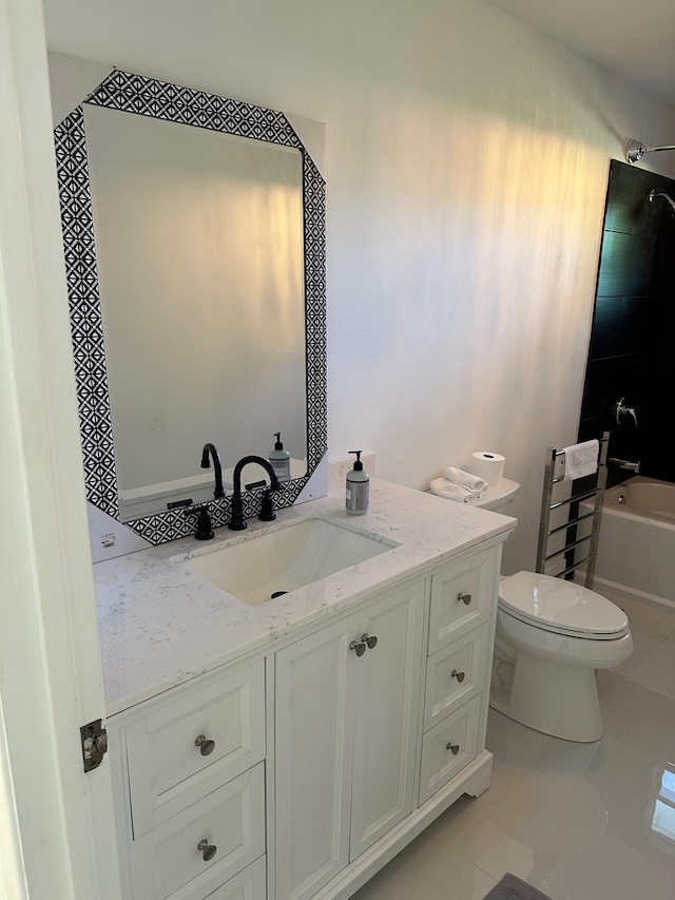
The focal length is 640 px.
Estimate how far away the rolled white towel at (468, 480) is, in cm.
244.6
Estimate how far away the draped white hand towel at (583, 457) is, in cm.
300.8
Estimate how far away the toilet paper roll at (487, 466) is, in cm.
257.6
